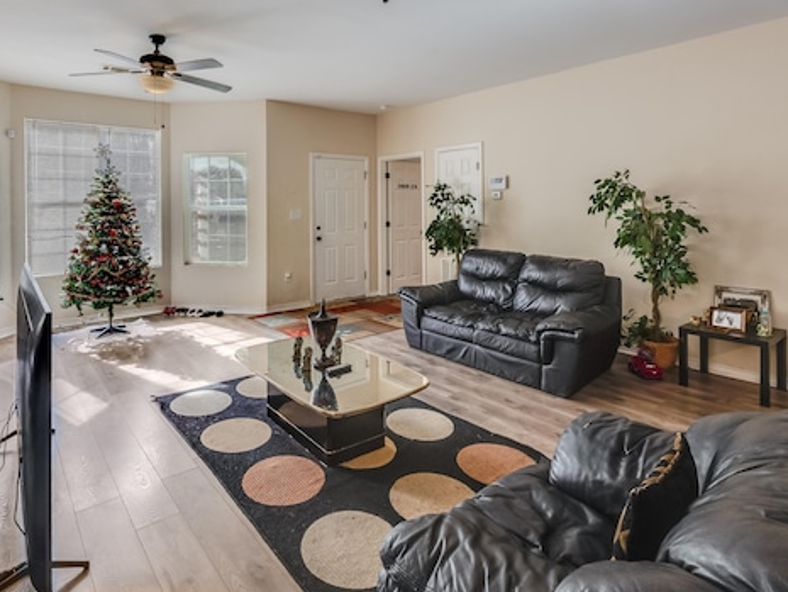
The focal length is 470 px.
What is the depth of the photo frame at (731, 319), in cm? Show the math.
Edges: (709, 316), (748, 321)
Physical size ~ 29.0 cm
Size in the image = sqrt((748 - 709)**2 + (321 - 316)**2) = 39 px
Depth = focal length * physical size / size in the image = 470 * 29.0 / 39 = 349.5 cm
